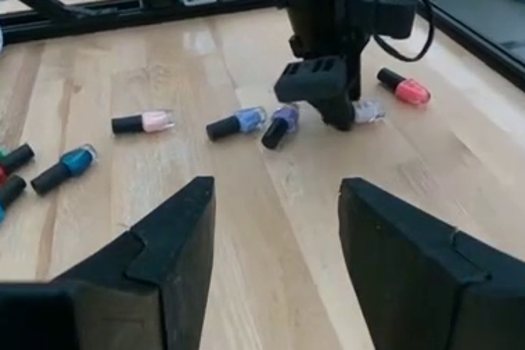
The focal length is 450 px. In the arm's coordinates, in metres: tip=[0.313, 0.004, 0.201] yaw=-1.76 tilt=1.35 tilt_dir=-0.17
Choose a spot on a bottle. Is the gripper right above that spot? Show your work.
Bottle: at (409, 90)
Spot straight below the gripper: below the picture
Offset right in the picture ≈ 0.159 m
Offset up in the picture ≈ 0.327 m
Picture right, in the arm's axes = (cos(yaw), sin(yaw)) = (cos(-1.76), sin(-1.76)) = (-0.188, -0.982)
Picture up, in the arm's axes = (-sin(yaw), cos(yaw)) = (0.982, -0.188)
Move = offset right · picture right + offset up · picture up = 0.159 · (-0.188, -0.982) + 0.327 · (0.982, -0.188) = (0.291, -0.218) m
Goal = tip + move = (0.313, 0.004) + (0.291, -0.218) = (0.604, -0.214) m
Distance to move = √(0.291² + (-0.218)²) = 0.364 m
Lined up (within 0.02 m)? 0.364 ≥ 0.02, so no
